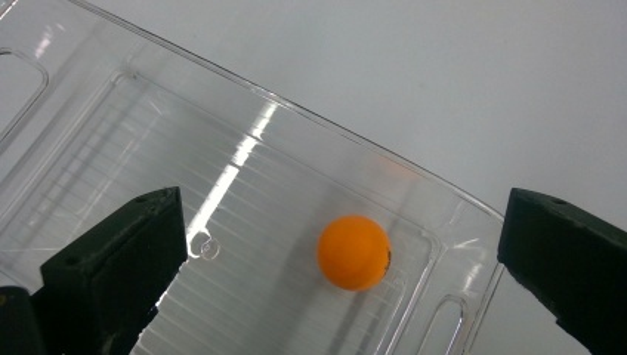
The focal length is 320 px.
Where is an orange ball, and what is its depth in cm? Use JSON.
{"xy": [354, 243], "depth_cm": 16.4}
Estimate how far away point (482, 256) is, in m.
0.203
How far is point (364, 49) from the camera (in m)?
0.239
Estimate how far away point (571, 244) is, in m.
0.070
